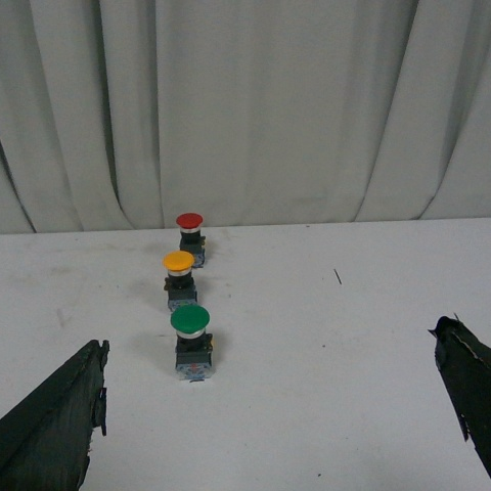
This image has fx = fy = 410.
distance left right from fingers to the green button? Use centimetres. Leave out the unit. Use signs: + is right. -3.9
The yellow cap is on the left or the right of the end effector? left
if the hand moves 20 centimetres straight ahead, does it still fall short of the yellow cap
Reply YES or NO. YES
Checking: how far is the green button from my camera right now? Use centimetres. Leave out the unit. 39.6
